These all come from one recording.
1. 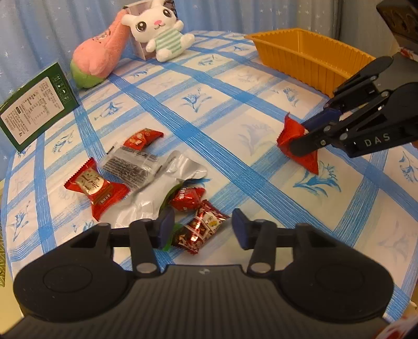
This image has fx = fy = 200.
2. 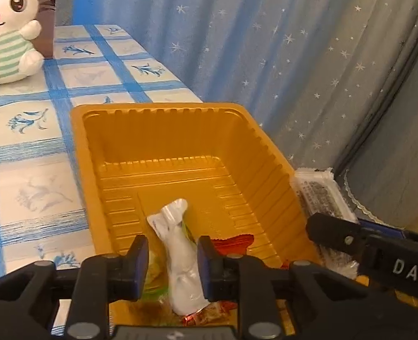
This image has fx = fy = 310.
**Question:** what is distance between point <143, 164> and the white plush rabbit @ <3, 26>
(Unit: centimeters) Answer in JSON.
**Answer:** {"answer_cm": 28.9}

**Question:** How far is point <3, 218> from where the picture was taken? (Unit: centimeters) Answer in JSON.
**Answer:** {"answer_cm": 24.9}

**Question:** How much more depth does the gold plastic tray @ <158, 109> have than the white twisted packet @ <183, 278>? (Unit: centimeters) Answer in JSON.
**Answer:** {"answer_cm": 10.6}

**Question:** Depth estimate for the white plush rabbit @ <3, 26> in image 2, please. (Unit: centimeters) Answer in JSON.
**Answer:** {"answer_cm": 33.2}

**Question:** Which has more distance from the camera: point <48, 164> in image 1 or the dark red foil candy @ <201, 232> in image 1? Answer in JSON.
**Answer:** {"answer": "point <48, 164> in image 1"}

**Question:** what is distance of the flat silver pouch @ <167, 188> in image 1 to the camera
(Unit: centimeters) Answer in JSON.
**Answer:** {"answer_cm": 17.2}

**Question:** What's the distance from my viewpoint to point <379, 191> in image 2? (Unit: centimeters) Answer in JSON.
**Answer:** {"answer_cm": 106.4}

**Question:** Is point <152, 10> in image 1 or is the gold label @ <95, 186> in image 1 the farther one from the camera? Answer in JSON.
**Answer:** {"answer": "point <152, 10> in image 1"}

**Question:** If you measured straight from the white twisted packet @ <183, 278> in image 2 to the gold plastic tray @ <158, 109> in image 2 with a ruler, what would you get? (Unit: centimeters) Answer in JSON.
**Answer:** {"answer_cm": 19.1}

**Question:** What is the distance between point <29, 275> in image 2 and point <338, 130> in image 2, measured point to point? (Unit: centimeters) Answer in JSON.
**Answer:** {"answer_cm": 124.4}

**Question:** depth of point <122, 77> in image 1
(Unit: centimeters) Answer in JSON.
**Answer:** {"answer_cm": 43.6}

